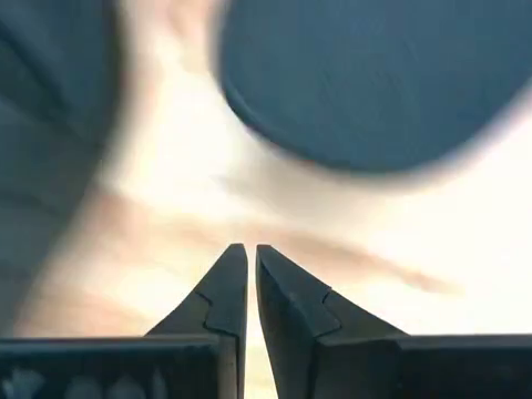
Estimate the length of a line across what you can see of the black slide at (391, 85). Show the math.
Actual size ≈ 8.3 cm
Opposite edges: (223, 85), (523, 85)
Size in the image = 523 - 223 = 300 px
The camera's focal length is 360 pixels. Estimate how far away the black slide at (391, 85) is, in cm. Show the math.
Depth = focal length × actual size / size in the image = 360 × 8.3 / 300 = 10.0 cm
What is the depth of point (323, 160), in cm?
11.2
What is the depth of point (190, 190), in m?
0.128
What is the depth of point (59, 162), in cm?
13.2
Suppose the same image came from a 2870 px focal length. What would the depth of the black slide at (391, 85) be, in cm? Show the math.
Depth = focal length × actual size / size in the image = 2870 × 8.3 / 300 = 79.4 cm
